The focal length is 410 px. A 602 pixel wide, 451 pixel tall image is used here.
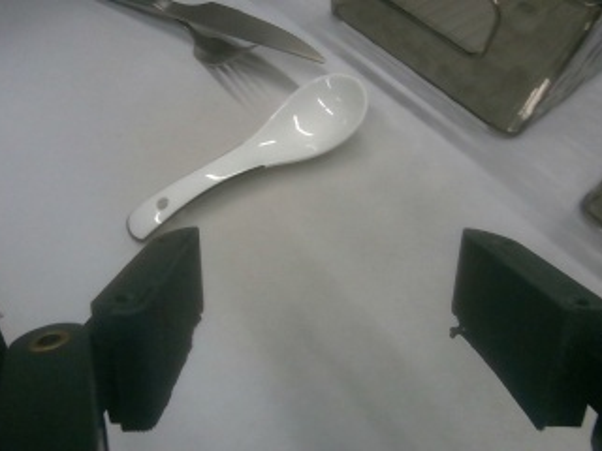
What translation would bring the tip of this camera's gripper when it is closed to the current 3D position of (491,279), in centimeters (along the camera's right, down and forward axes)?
(3.4, 0.5, -2.5)

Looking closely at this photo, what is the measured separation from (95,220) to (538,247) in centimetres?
21.0

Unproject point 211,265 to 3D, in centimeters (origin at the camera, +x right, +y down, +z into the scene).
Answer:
(-4.0, 1.8, 18.4)

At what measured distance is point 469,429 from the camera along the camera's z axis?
0.15 metres

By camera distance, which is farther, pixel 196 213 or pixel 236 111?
pixel 236 111

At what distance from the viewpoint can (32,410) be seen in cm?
5.1

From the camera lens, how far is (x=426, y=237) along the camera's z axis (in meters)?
0.19

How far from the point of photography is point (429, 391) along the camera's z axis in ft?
0.52

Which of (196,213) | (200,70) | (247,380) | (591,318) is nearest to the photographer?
(591,318)

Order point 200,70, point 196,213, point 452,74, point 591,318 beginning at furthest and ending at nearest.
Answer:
point 200,70 > point 452,74 > point 196,213 > point 591,318

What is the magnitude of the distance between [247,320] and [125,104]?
150 millimetres

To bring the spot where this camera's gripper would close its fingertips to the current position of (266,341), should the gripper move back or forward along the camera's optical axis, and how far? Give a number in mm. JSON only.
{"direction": "forward", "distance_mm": 55}

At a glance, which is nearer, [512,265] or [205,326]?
[512,265]

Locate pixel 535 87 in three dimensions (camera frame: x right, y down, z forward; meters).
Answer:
(0.110, -0.065, 0.194)

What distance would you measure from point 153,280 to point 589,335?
76 mm

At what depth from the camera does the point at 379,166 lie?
213mm

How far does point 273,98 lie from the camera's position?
0.24 metres

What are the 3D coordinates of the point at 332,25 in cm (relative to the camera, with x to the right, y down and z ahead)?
(2.1, -13.3, 27.1)

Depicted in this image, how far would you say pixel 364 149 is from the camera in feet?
0.72

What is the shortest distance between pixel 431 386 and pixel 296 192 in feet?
0.34

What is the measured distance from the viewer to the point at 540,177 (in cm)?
21.0

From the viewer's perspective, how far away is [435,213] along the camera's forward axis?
199mm

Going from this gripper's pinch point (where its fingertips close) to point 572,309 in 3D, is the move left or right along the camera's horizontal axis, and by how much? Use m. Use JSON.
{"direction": "right", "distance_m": 0.039}

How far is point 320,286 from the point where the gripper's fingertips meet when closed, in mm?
70

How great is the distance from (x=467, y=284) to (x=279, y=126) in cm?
14.3

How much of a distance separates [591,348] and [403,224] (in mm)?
128

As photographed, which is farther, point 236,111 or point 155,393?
point 236,111
